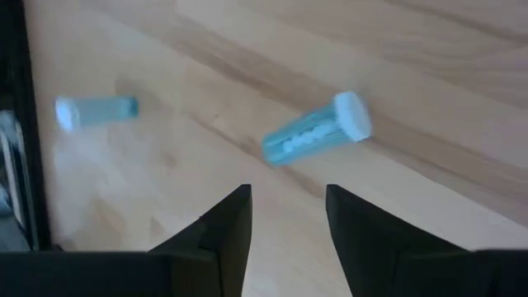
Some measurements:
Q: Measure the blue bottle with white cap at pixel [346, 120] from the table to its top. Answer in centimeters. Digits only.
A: 2.6
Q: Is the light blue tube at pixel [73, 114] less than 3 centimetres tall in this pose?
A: no
